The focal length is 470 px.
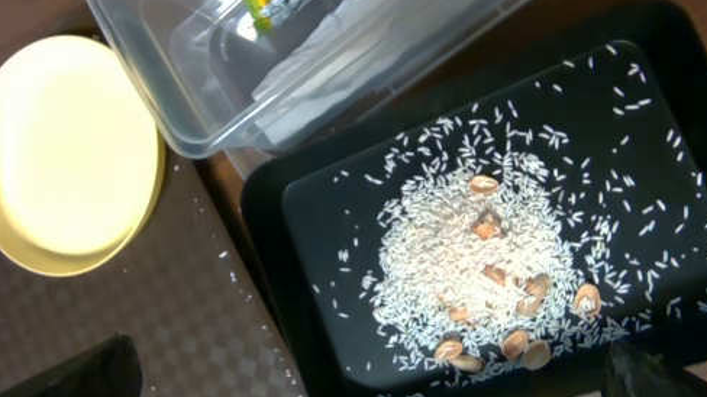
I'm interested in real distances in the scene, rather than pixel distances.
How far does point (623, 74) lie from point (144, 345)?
381 mm

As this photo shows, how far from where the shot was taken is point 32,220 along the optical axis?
39.2cm

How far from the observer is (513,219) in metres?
0.28

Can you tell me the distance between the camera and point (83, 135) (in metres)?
0.38

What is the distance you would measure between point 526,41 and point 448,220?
121mm

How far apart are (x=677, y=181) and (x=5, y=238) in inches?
19.11

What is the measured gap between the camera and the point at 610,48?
0.27 metres

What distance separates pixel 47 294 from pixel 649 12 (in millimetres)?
473

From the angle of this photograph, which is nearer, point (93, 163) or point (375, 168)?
point (375, 168)

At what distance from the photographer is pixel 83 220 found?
0.38 m

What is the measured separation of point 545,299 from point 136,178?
0.996 feet

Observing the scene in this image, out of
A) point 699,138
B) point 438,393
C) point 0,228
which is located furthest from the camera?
point 0,228

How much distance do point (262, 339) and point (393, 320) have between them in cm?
9.7

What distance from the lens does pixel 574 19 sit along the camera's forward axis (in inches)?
11.03

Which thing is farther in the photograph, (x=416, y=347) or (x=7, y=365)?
(x=7, y=365)

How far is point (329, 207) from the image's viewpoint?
12.69 inches

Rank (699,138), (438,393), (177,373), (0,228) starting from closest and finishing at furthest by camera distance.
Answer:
(699,138) < (438,393) < (177,373) < (0,228)

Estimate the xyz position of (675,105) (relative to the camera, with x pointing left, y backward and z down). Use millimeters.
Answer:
(-182, -260, -53)

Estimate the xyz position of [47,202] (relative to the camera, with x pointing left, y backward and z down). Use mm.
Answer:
(251, -389, 3)

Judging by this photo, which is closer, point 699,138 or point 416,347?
point 699,138

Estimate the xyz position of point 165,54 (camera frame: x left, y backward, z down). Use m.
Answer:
(0.112, -0.285, -0.086)

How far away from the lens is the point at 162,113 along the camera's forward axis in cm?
24.4

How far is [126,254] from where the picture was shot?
36.9 cm
